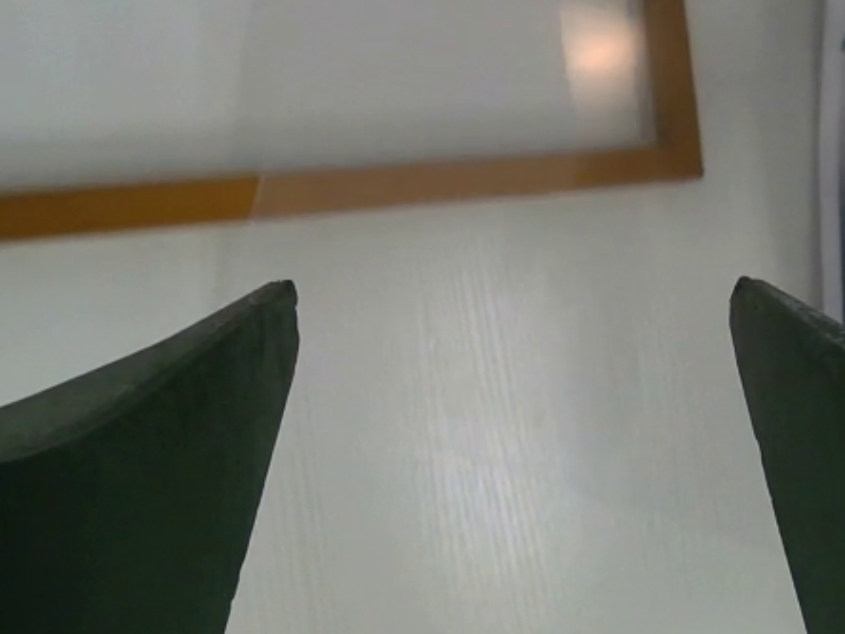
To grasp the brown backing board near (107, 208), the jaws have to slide left.
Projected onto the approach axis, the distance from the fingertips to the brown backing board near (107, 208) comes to 11cm.
